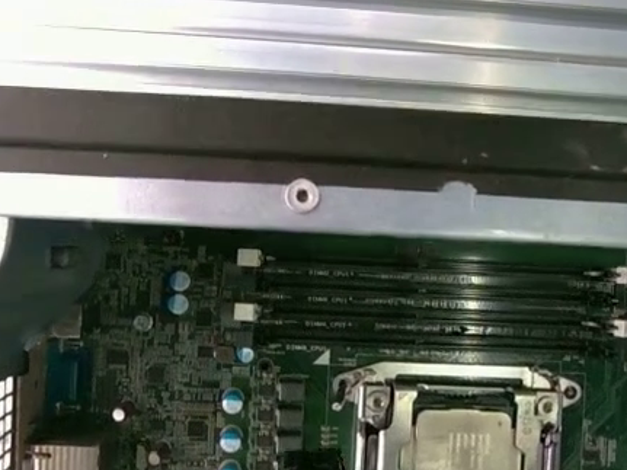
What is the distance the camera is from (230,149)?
0.082 m

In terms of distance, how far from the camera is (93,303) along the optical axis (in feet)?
0.728

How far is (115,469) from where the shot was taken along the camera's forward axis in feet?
0.726

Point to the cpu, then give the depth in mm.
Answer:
(466, 464), 229 mm

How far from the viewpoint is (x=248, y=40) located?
257 millimetres

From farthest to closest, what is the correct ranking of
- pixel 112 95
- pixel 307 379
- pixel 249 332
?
pixel 307 379, pixel 249 332, pixel 112 95

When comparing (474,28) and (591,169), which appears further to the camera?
(474,28)

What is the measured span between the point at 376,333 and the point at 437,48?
0.132m

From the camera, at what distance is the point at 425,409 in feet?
0.753

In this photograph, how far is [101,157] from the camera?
0.263ft

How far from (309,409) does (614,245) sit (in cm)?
16.4

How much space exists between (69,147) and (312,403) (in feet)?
0.572

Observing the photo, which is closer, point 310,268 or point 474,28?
point 310,268

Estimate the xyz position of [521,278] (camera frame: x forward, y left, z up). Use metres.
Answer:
(0.240, -0.084, -0.018)

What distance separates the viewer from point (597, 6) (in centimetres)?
27.4

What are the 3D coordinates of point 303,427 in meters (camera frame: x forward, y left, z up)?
(0.229, 0.004, -0.077)

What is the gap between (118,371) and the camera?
8.77 inches

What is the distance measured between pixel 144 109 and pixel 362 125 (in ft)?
0.102
